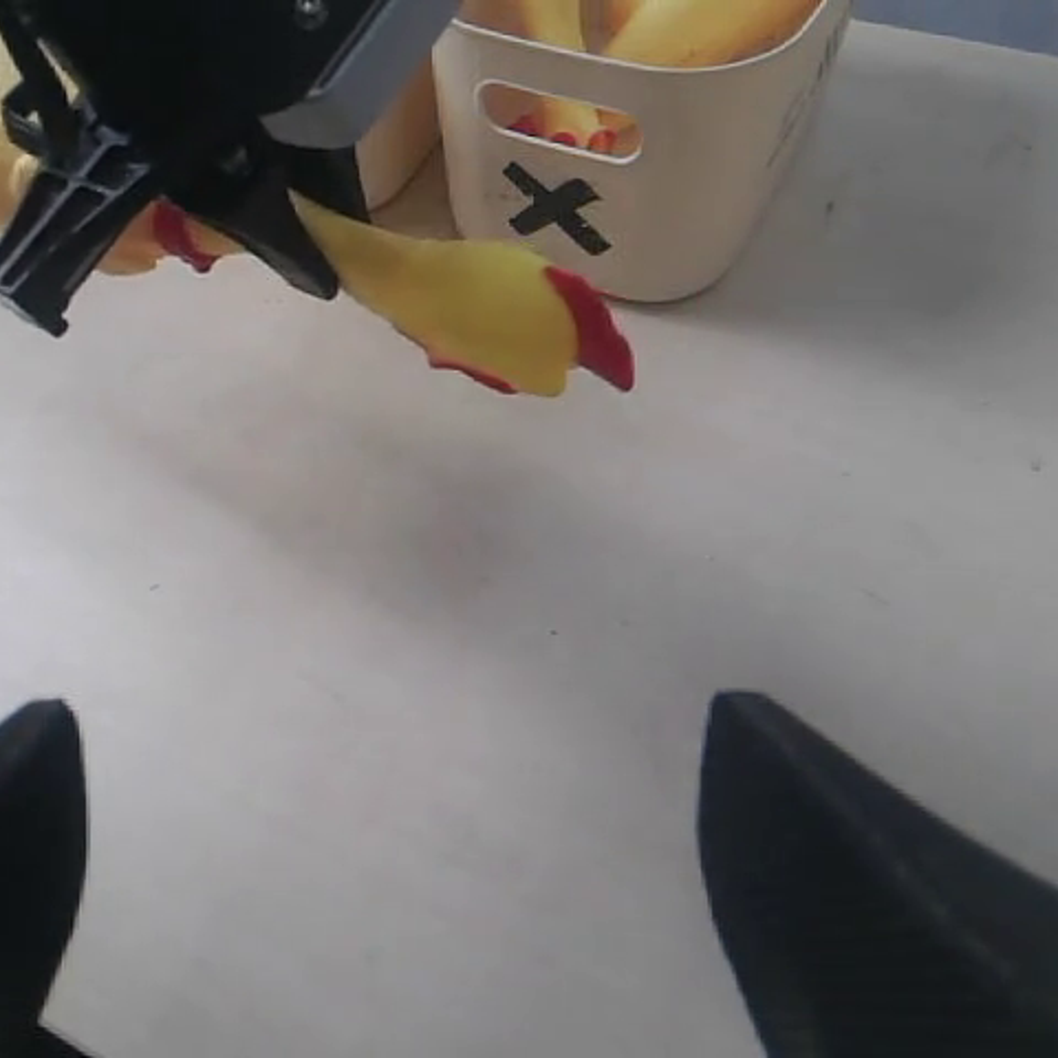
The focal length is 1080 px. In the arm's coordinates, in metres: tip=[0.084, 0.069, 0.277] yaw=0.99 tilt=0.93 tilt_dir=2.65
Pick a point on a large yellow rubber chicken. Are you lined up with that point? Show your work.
Large yellow rubber chicken: at (492, 314)
Spot straight below the gripper: (467, 1054)
Error right in the picture ~ 0.017 m
Error up in the picture ~ 0.167 m
Picture right, in the arm's axes = (cos(yaw), sin(yaw)) = (cos(0.99), sin(0.99)) = (0.549, 0.836)
Picture up, in the arm's axes = (-sin(yaw), cos(yaw)) = (-0.836, 0.549)
Move = error right * picture right + error up * picture up = 0.017 * (0.549, 0.836) + 0.167 * (-0.836, 0.549) = (-0.130, 0.106) m
New position = tip + move = (0.084, 0.069) + (-0.130, 0.106) = (-0.046, 0.175) m
Distance to move = sqrt((-0.130)**2 + 0.106**2) = 0.168 m
Lined up (within 0.02 m)? 0.168 >= 0.02, so no
